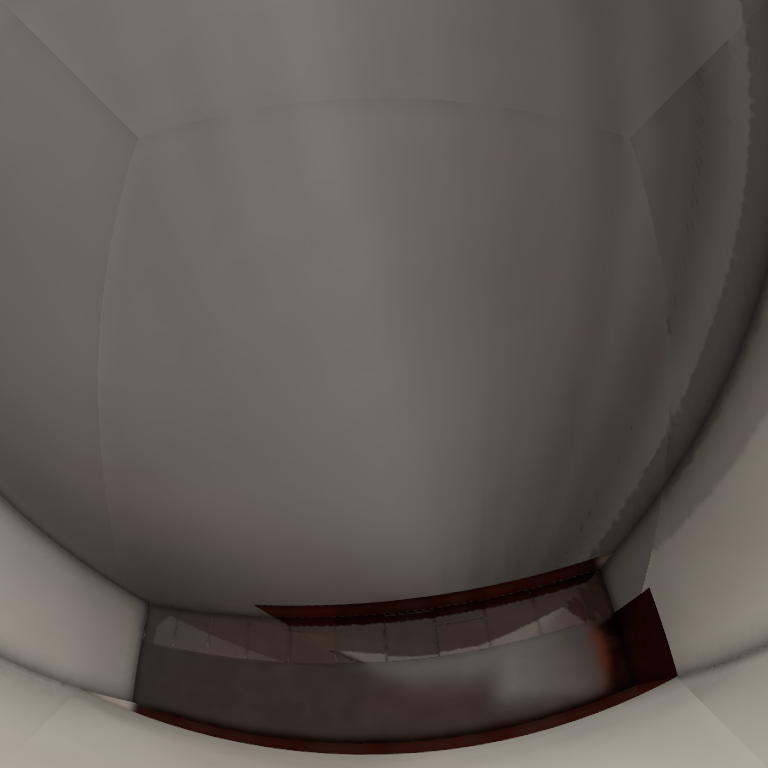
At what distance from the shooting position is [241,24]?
3.60 inches

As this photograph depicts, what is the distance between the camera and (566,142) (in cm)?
13.3

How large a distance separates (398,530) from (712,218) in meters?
0.381

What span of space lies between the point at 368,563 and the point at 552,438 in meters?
0.268

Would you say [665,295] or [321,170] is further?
[665,295]

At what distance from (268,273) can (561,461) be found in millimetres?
278

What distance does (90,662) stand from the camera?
0.379 meters

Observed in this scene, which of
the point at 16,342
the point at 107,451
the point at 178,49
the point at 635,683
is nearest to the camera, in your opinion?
the point at 178,49

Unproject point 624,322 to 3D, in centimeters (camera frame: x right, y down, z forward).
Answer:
(15.9, -4.1, 20.1)

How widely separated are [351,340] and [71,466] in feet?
1.086

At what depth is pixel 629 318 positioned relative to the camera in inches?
7.85

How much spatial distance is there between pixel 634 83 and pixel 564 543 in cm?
50.4

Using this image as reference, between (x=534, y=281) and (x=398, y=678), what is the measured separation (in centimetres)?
63.2

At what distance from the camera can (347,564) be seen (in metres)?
0.404

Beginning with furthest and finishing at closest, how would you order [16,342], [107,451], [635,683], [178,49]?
[635,683]
[107,451]
[16,342]
[178,49]

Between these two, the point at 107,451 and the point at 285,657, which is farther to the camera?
the point at 285,657

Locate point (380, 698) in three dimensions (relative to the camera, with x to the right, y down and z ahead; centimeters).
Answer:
(-0.6, 52.9, 45.1)

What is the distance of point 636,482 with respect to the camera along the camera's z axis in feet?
1.118

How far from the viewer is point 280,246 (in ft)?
0.538

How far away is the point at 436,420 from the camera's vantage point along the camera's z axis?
0.812 ft

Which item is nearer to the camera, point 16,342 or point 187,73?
point 187,73

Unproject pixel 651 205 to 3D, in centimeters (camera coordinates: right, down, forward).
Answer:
(15.2, -10.1, 15.0)

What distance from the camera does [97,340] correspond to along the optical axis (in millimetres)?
186
